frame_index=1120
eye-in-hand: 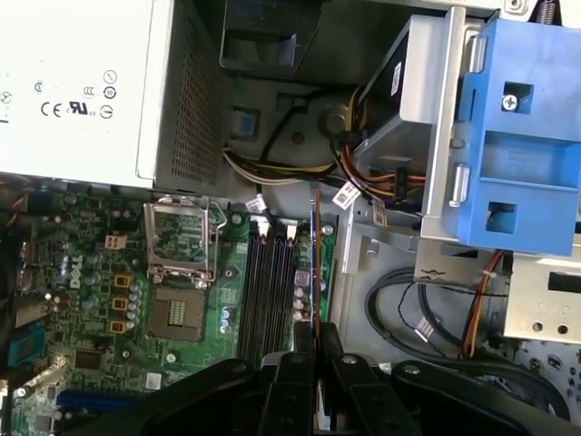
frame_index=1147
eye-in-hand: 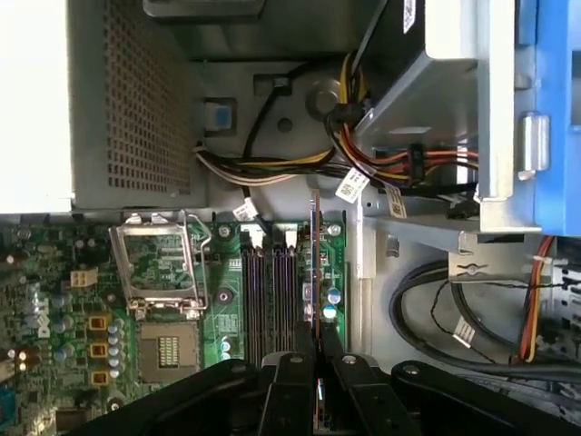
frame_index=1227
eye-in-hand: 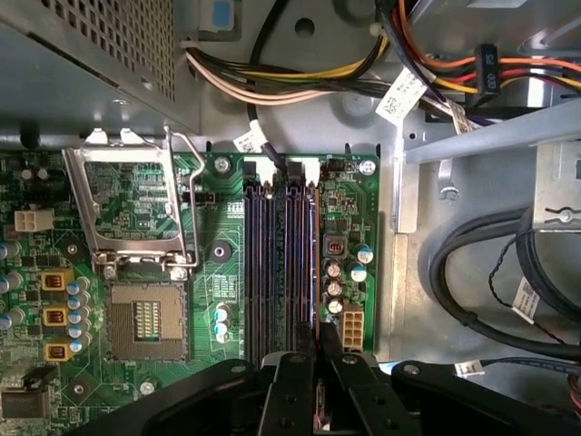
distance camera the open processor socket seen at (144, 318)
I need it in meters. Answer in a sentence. The distance from the camera to the open processor socket seen at (144, 318) comes out to 0.185 meters.
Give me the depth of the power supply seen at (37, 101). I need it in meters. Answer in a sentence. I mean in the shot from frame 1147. The power supply seen at (37, 101) sits 0.091 meters from the camera.
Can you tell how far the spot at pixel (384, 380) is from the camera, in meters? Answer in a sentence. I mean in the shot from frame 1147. The image puts the spot at pixel (384, 380) at a depth of 0.102 meters.
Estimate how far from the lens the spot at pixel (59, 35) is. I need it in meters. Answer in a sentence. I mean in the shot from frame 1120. Seen from the camera, the spot at pixel (59, 35) lies at a depth of 0.137 meters.
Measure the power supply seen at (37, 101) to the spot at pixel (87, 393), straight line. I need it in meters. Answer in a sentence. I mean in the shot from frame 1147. Going straight from the power supply seen at (37, 101) to the spot at pixel (87, 393) covers 0.222 meters.
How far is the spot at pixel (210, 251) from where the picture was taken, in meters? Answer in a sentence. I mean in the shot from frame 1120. Looking through the camera, the spot at pixel (210, 251) is about 0.279 meters away.
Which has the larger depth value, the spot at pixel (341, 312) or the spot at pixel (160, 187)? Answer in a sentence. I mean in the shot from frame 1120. Depth comparison of the spot at pixel (341, 312) and the spot at pixel (160, 187): the farther is the spot at pixel (341, 312).
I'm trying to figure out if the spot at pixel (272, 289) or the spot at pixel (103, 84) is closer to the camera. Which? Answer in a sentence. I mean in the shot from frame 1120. Between the spot at pixel (103, 84) and the spot at pixel (272, 289), the nearer to the camera turns out to be the spot at pixel (103, 84).
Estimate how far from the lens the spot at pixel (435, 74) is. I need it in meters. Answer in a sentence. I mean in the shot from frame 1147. Looking through the camera, the spot at pixel (435, 74) is about 0.101 meters away.
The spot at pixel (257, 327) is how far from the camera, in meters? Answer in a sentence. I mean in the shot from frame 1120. The spot at pixel (257, 327) sits 0.281 meters from the camera.
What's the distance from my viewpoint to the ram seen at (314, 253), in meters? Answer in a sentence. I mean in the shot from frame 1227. The camera is separated from the ram seen at (314, 253) by 0.173 meters.
